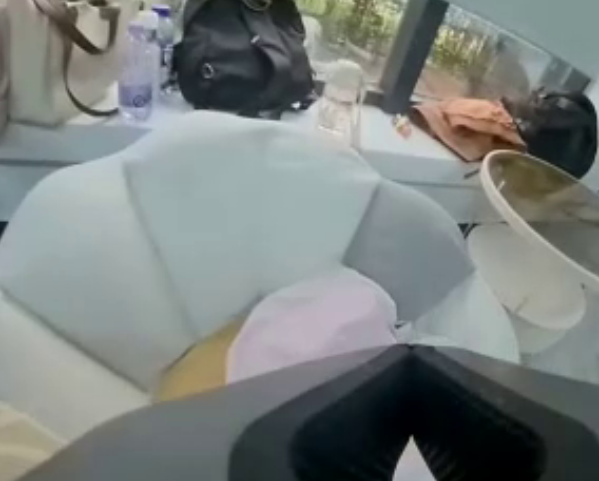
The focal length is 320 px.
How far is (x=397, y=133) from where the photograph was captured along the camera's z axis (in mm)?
869

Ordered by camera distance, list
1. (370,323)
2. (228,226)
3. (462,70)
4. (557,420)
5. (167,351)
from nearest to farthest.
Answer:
(557,420), (370,323), (167,351), (228,226), (462,70)

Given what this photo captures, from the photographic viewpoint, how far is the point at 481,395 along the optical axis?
7.1 cm

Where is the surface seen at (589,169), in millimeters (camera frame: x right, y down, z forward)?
(1146, -262, 907)

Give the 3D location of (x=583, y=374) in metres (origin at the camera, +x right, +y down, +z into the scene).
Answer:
(0.908, 0.508, 0.775)

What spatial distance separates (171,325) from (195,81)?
1.670 ft

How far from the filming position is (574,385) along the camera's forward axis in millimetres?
62

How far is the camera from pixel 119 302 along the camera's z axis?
468mm

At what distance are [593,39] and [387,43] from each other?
33.64 inches

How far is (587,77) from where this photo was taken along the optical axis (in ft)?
2.90

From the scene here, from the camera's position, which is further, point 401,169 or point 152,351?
point 401,169

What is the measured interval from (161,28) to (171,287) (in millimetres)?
552

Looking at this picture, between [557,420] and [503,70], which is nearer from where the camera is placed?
[557,420]

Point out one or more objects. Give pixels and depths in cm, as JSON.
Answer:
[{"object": "pink garment", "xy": [313, 330], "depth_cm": 46.1}]

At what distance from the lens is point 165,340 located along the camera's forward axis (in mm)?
506

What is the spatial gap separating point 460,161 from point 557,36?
62.9 cm

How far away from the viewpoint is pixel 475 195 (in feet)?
3.20

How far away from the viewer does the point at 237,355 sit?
47.9 centimetres
